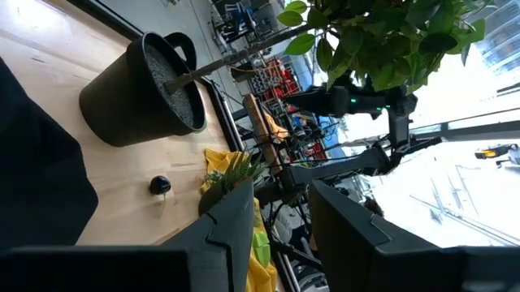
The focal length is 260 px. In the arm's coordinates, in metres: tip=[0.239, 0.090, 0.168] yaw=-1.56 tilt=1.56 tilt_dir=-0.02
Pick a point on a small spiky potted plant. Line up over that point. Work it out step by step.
Small spiky potted plant: at (242, 170)
Spot straight below the gripper: below the image
Error right in the image ~ 0.108 m
Error up in the image ~ 0.301 m
Image right, in the arm's axes = (cos(yaw), sin(yaw)) = (cos(-1.56), sin(-1.56)) = (0.011, -1.000)
Image up, in the arm's axes = (-sin(yaw), cos(yaw)) = (1.000, 0.011)
Move = error right * image right + error up * image up = 0.108 * (0.011, -1.000) + 0.301 * (1.000, 0.011) = (0.302, -0.105) m
Goal = tip + move = (0.239, 0.090) + (0.302, -0.105) = (0.541, -0.015) m
Length of the move = sqrt(0.302**2 + (-0.105)**2) = 0.320 m
Lined up before moving (within 0.02 m)? 0.320 >= 0.02, so no
